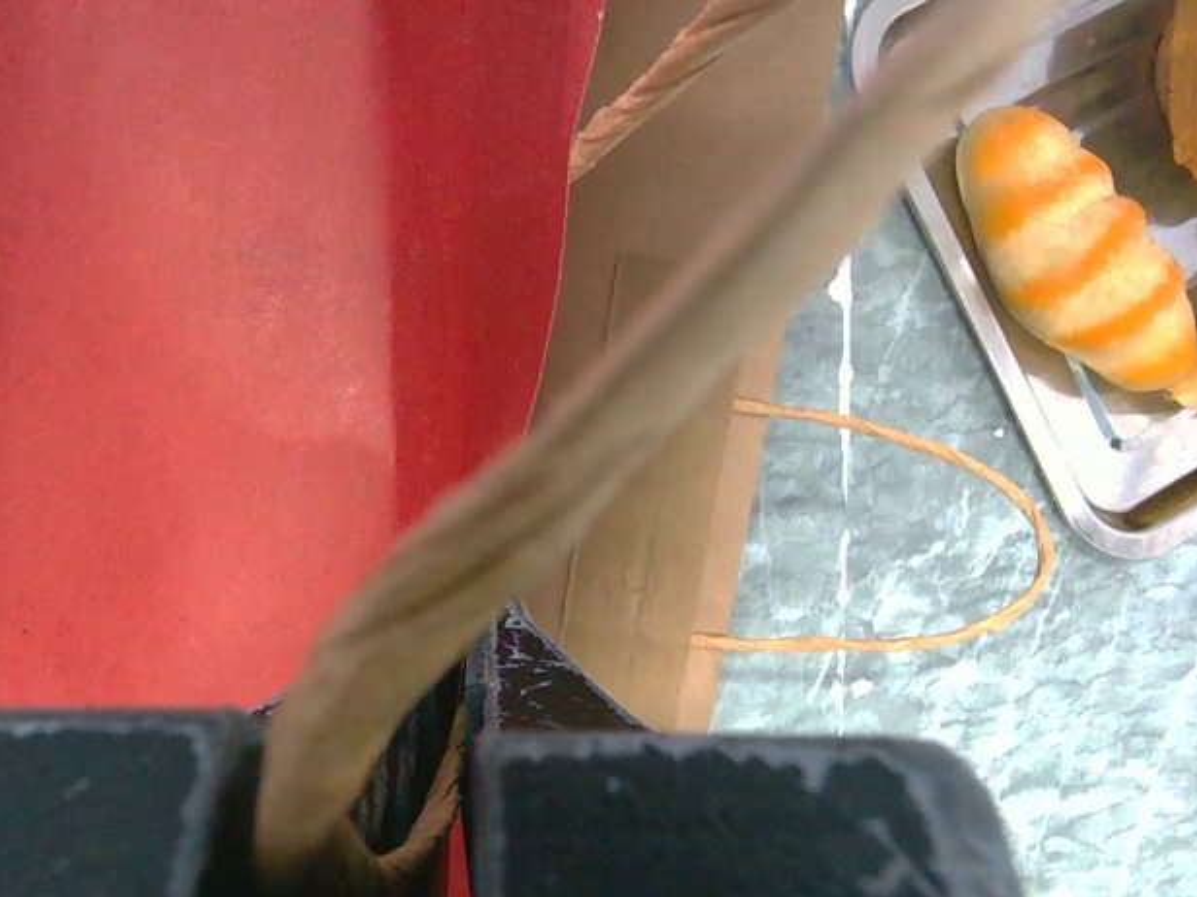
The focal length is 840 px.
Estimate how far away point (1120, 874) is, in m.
0.349
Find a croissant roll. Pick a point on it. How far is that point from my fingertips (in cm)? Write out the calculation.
Where the fingertips would meet: at (468, 569), depth ≈ 14.9 cm
Croissant roll: at (1085, 276), depth ≈ 31.6 cm
Forward = object depth - fingertip depth = 31.6 - 14.9 = 16.7 cm
Right of the fingertips ≈ 22.8 cm
Down from the fingertips ≈ -9.1 cm
Distance = √(forward² + right² + down²) = √(16.7² + 22.8² + (-9.1)²) = 29.7 cm
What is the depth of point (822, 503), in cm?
33.7
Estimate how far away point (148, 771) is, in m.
0.033
